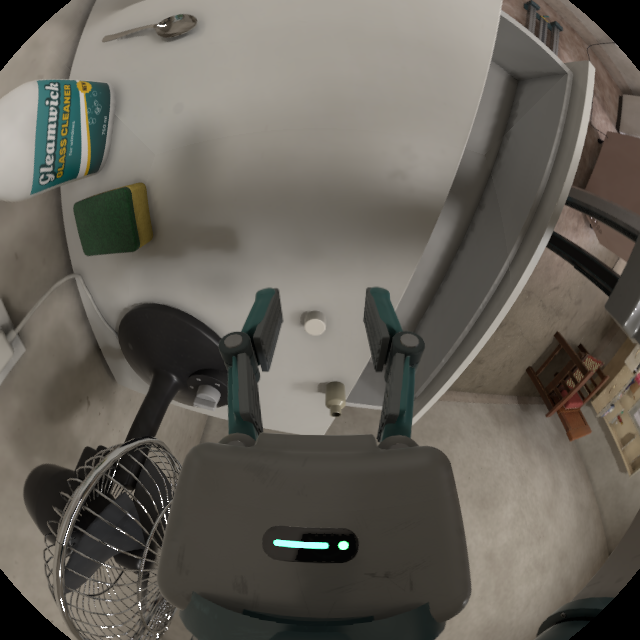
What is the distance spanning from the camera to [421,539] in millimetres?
32

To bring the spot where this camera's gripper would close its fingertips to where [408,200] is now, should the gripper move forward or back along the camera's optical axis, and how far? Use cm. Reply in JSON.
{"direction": "forward", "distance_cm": 4.8}

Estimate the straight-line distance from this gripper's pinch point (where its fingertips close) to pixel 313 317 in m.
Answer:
0.11

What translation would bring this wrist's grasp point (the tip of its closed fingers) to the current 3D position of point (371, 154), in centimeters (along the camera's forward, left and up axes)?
(2.7, -4.0, 13.2)

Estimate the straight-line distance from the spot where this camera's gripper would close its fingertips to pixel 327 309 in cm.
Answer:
12.1

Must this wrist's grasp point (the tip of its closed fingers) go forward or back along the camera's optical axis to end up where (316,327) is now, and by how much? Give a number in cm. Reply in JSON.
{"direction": "forward", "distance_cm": 11.6}

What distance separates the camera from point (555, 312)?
135.5 centimetres

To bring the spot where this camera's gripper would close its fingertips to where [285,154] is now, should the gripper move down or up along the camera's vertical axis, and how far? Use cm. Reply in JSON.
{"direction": "up", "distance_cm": 13.2}

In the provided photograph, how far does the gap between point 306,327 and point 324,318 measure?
0.02 metres

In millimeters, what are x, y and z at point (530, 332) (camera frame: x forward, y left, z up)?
(1486, -1736, -103)

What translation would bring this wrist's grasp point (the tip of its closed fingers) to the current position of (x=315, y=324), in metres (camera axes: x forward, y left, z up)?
(0.114, 0.006, -0.006)

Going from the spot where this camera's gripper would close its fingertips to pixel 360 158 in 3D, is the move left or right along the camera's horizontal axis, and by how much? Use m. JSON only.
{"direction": "right", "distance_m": 0.031}

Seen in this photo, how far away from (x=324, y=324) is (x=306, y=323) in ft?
0.06

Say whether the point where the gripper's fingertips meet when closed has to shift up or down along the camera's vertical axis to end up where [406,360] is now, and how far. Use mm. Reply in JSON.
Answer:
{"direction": "down", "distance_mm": 18}

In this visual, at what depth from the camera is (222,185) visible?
179 mm

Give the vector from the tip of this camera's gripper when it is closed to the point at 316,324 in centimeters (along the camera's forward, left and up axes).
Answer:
(11.4, 0.5, -0.6)

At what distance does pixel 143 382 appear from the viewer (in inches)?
14.31

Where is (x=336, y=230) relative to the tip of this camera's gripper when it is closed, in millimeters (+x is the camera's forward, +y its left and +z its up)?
(69, -13, 77)

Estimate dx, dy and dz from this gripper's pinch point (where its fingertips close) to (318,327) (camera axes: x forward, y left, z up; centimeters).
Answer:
(11.6, 0.3, -0.9)

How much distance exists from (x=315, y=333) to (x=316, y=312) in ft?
0.07
